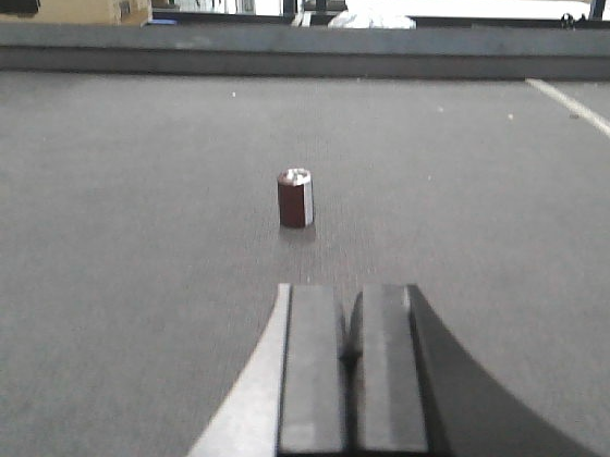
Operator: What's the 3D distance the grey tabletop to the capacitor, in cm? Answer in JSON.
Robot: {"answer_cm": 13.8}
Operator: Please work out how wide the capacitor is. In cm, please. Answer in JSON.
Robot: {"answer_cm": 3.0}
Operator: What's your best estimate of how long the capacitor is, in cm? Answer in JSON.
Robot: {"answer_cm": 5.3}
